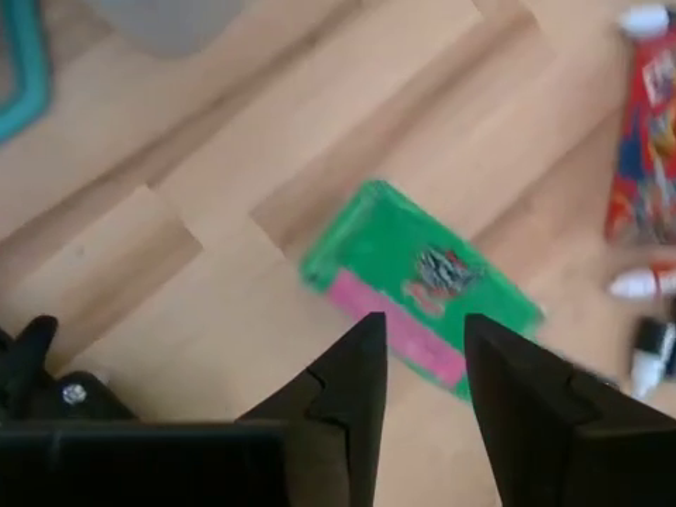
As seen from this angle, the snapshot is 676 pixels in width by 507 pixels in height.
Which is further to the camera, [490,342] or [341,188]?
[341,188]

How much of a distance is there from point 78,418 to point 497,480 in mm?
215

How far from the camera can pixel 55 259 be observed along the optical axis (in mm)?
246

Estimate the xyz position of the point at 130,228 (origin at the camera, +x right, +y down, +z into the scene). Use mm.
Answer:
(-106, -13, 248)

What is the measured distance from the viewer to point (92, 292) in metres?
0.248

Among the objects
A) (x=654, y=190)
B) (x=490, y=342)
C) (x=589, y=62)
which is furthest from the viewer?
(x=589, y=62)

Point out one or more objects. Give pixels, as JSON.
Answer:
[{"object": "green carton", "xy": [418, 275]}]

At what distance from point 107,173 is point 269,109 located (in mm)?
89

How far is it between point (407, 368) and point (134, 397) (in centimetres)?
14.9

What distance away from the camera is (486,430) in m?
0.087

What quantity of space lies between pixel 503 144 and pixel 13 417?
287 millimetres

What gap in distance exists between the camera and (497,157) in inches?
10.23

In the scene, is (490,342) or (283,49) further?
(283,49)

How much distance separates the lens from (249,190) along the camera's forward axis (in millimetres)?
251

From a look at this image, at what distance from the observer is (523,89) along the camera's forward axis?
25.9cm

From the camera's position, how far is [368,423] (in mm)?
75

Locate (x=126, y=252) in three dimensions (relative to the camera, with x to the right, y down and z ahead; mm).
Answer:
(-109, 0, 248)

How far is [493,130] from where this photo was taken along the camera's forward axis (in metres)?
0.259
